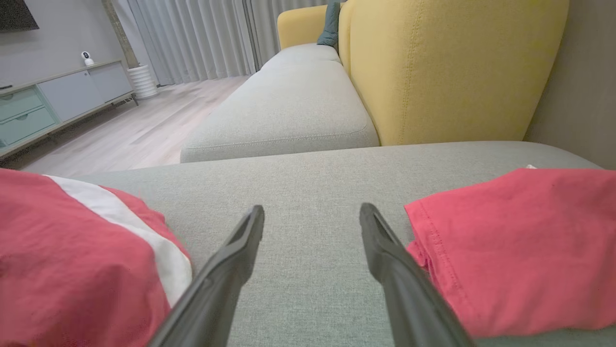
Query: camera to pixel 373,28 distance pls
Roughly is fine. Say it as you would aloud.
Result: Sixty-nine centimetres.
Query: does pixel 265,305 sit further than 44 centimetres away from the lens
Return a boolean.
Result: False
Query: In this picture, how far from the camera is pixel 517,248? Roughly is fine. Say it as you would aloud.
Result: Eighteen centimetres.
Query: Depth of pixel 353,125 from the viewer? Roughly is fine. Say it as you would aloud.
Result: Sixty-three centimetres.
